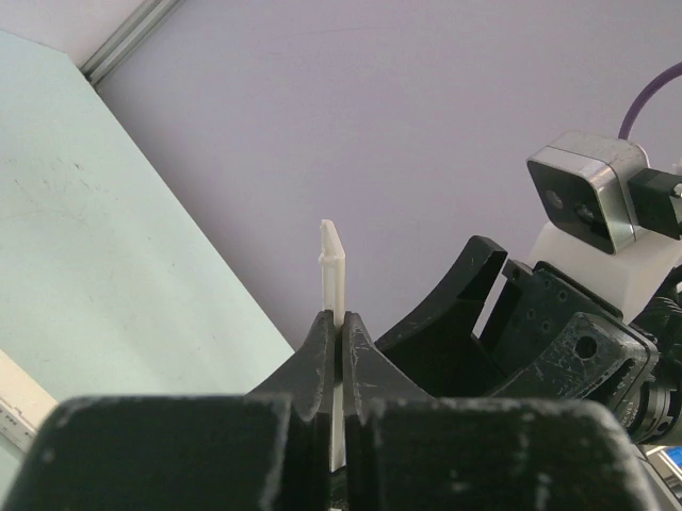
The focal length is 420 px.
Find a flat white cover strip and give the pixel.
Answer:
(333, 267)

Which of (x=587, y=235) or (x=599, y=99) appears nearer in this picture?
(x=587, y=235)

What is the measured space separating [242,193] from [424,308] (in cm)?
60.5

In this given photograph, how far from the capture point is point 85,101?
2.125ft

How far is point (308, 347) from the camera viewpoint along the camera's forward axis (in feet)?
0.354

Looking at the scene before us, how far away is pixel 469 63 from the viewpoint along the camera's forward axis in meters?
0.656

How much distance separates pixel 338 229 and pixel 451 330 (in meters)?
0.541

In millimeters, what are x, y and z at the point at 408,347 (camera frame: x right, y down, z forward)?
(33, 46, 217)

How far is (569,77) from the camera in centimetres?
63.9

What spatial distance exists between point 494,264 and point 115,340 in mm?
389

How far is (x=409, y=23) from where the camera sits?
659 mm

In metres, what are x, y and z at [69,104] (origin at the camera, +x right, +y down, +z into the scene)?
(-0.403, -0.226, 0.605)

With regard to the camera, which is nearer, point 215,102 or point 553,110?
point 553,110

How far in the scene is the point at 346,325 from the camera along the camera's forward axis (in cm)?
12.8

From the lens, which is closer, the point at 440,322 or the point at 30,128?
the point at 440,322

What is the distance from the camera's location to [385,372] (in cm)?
9.1

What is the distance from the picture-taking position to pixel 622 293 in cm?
17.5

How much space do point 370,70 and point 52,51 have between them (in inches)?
19.84
